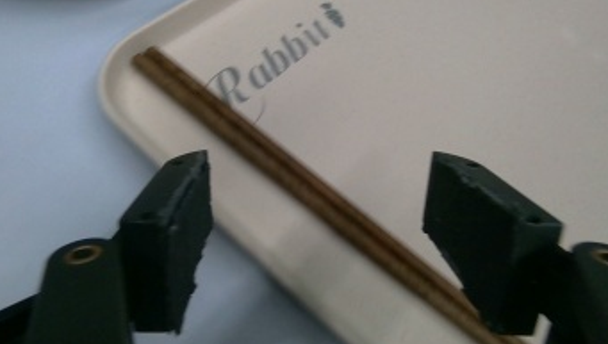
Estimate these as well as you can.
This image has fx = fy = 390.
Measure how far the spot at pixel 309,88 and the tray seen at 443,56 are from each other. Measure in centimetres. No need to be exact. 8 cm.
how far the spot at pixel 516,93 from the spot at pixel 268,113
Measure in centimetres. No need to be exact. 13 cm.
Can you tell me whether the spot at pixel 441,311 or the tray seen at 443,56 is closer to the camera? The spot at pixel 441,311.
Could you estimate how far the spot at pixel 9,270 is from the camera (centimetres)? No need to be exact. 13 cm.
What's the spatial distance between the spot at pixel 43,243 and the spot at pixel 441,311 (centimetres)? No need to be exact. 14 cm.
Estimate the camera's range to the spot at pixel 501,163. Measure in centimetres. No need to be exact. 18 cm.
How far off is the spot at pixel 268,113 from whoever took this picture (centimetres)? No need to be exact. 17 cm.
